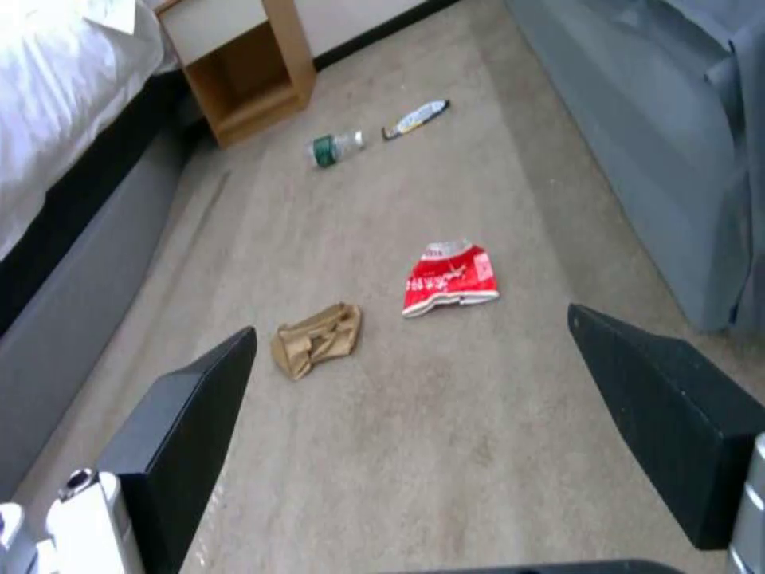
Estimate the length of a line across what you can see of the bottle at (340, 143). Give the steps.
Actual size ≈ 16.0 cm
Opposite edges: (310, 158), (362, 134)
Size in pixels = √((362 − 310)² + (158 − 134)²) = 57 px
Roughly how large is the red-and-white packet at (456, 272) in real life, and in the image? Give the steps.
Actual size ≈ 14.8 cm
Opposite edges: (407, 283), (491, 266)
Size in pixels = √((491 − 407)² + (283 − 266)²) = 86 px
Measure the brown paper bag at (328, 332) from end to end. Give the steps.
Actual size ≈ 17.1 cm
Opposite edges: (274, 360), (360, 317)
Size in pixels = √((360 − 274)² + (360 − 317)²) = 96 px
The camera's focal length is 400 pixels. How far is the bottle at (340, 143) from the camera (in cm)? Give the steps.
Distance from the camera = focal length × actual size / size in pixels = 400 × 16.0 / 57 = 112.3 cm
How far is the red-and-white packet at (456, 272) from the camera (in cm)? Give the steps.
Distance from the camera = focal length × actual size / size in pixels = 400 × 14.8 / 86 = 68.8 cm
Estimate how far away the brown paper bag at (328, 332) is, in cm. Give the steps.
Distance from the camera = focal length × actual size / size in pixels = 400 × 17.1 / 96 = 71.3 cm
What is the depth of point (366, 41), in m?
1.719
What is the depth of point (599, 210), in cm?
68.0
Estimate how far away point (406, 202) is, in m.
0.915
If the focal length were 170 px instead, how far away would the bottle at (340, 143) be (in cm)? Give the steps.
Distance from the camera = focal length × actual size / size in pixels = 170 × 16.0 / 57 = 47.7 cm
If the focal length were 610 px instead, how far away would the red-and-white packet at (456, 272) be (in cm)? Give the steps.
Distance from the camera = focal length × actual size / size in pixels = 610 × 14.8 / 86 = 105.0 cm
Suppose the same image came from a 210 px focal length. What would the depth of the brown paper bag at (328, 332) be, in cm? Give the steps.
Distance from the camera = focal length × actual size / size in pixels = 210 × 17.1 / 96 = 37.4 cm
